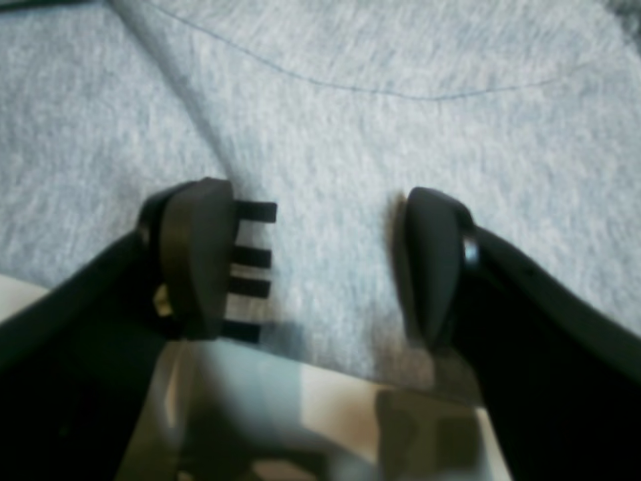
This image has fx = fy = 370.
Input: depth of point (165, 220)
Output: Roughly 79 millimeters
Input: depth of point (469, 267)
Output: Roughly 78 millimeters
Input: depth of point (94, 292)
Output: Roughly 67 millimeters
